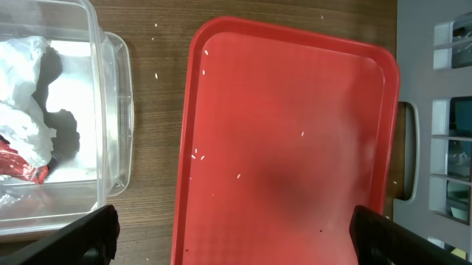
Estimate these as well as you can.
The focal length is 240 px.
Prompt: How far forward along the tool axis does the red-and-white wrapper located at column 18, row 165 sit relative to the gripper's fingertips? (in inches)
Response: 5.4 in

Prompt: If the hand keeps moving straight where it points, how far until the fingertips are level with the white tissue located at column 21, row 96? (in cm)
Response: 15.1 cm

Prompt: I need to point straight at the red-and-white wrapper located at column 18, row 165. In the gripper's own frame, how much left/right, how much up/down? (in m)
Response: left: 0.229 m and down: 0.068 m

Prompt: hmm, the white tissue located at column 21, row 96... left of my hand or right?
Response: left

